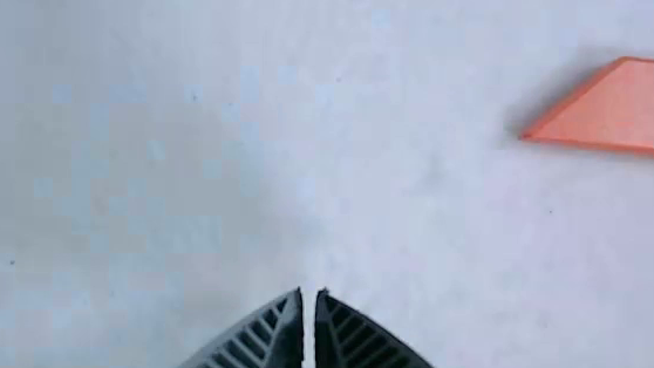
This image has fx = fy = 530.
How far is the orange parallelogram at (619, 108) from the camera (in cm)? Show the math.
Actual size ≈ 2.4 cm
Opposite edges: (614, 150), (626, 57)
Size in pixels = sqrt((626 - 614)^2 + (150 - 57)^2) = 94 px
Distance = focal length * actual size / size in pixels = 530 * 2.4 / 94 = 13.5 cm
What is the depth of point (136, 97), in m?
0.140
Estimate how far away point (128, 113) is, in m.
0.140
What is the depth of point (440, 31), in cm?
14.3
